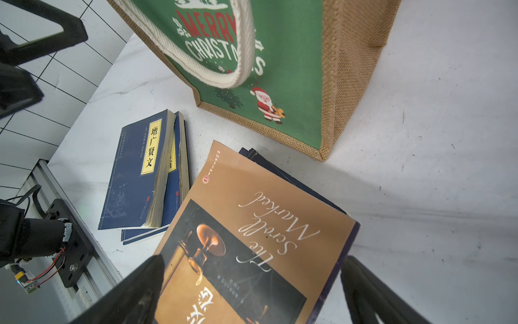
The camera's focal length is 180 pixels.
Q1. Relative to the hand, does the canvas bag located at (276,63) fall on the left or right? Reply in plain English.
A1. Relative to my fingers, the canvas bag located at (276,63) is on my right.

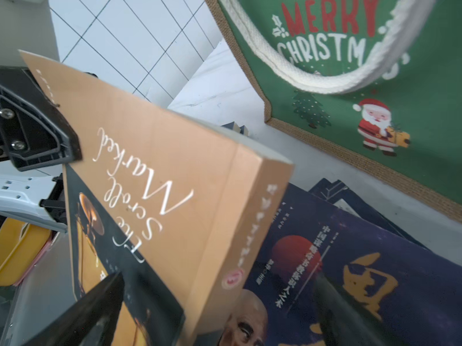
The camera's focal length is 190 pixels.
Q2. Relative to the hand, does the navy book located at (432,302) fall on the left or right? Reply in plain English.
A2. Relative to my fingers, the navy book located at (432,302) is on my right.

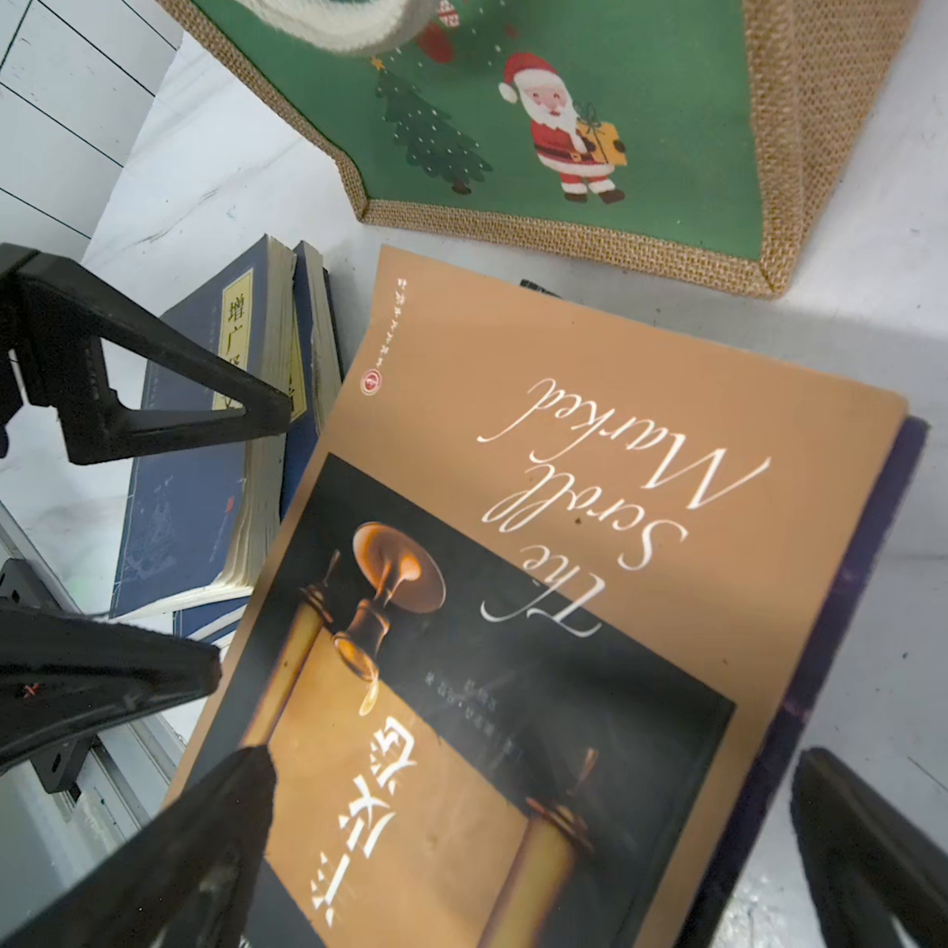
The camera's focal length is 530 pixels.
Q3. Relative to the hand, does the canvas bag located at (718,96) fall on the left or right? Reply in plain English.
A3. Relative to my fingers, the canvas bag located at (718,96) is on my right.

